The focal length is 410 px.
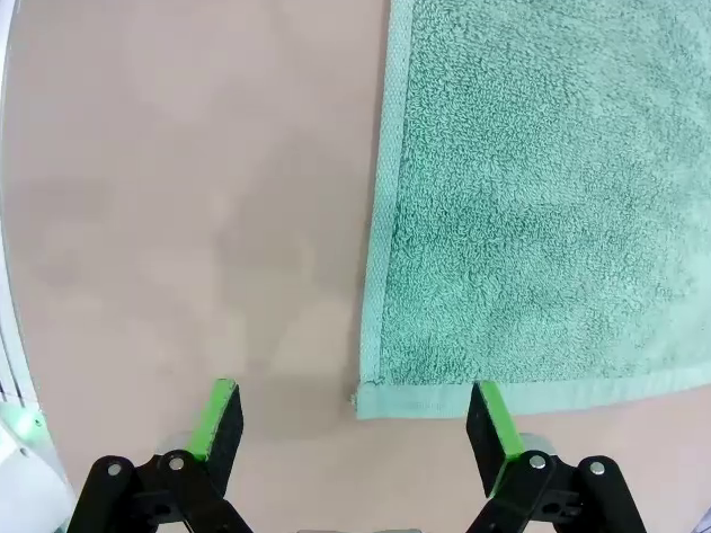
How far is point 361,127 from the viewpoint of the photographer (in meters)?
0.136

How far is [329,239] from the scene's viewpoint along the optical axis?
14.7cm

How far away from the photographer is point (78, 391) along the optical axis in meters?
0.157

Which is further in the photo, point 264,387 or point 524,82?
point 264,387

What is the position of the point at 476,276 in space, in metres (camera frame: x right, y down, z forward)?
(0.047, 0.004, 0.154)

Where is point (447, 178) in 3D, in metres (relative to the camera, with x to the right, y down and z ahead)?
(0.033, -0.032, 0.143)

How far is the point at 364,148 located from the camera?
13.8 cm

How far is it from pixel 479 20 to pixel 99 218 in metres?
0.161

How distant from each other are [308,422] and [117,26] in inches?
7.10

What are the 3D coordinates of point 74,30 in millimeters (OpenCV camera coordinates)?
(-109, -93, 113)

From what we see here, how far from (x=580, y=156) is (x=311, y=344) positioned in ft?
0.434

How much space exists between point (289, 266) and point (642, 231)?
0.516 ft

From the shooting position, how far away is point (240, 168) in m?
0.137

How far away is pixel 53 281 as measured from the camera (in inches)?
5.55

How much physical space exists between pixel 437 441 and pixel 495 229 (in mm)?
102

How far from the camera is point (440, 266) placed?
5.99 inches

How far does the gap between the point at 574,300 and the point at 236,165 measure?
0.486 feet

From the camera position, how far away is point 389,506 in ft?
0.625

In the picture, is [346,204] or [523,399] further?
[523,399]

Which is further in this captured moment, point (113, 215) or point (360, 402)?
point (360, 402)

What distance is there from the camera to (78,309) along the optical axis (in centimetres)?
14.6
